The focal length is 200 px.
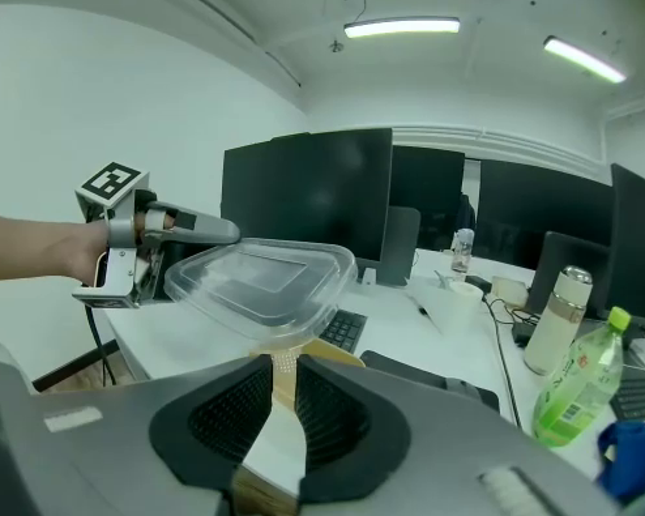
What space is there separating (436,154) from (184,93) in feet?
6.51

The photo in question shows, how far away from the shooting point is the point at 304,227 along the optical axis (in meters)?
0.50

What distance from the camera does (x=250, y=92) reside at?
6.082 feet

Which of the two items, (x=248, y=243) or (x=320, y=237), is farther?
(x=320, y=237)

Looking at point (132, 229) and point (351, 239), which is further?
point (351, 239)

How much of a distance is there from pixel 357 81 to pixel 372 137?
320.9cm

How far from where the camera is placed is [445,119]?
2142 millimetres

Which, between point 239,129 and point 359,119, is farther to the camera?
point 359,119

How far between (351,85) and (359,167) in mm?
3244

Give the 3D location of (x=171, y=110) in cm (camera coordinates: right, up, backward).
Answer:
(-119.4, 125.2, -110.9)

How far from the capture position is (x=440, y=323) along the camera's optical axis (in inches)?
16.68

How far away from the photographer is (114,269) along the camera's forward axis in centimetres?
12.3

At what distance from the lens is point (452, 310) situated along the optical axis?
15.87 inches

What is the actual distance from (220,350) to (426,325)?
45.3 centimetres

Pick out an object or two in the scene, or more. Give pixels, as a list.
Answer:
- tan box (328,353)

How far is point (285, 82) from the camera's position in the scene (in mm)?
2443

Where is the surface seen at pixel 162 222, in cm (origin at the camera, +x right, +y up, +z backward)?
(-16.5, 3.8, -16.3)

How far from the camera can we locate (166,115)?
108.2 cm
